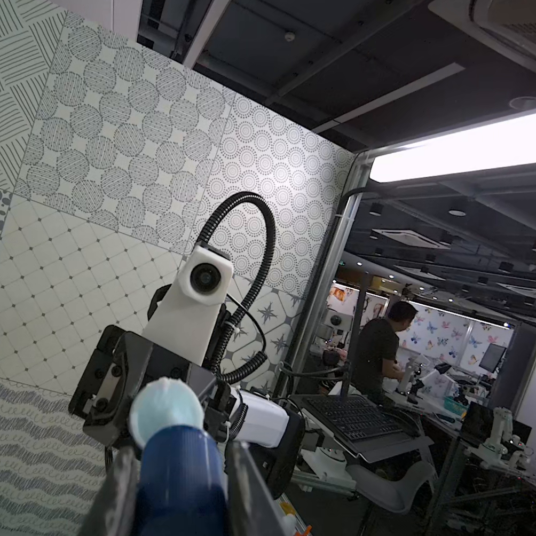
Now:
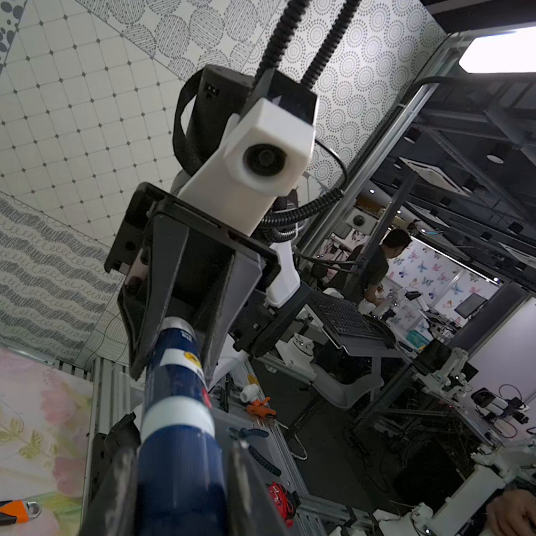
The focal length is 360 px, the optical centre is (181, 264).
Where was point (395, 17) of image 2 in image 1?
[309, 154]
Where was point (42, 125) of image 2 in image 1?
[29, 308]
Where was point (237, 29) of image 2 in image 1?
[182, 193]
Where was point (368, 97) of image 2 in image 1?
[308, 215]
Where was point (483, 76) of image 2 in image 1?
[393, 183]
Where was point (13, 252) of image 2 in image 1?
[12, 433]
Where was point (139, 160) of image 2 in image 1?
[121, 317]
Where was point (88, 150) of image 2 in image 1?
[73, 319]
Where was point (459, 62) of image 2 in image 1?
[371, 176]
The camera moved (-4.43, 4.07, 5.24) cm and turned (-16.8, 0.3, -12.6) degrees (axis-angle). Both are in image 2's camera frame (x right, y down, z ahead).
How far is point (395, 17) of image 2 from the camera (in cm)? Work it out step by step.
Match in image 1: (309, 154)
Lens distortion: small, but non-square pixels can throw off triangulation
Estimated depth ≈ 66.9 cm
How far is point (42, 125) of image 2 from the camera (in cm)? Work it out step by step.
Match in image 1: (29, 308)
Lens distortion: small, but non-square pixels can throw off triangulation
Estimated depth ≈ 65.4 cm
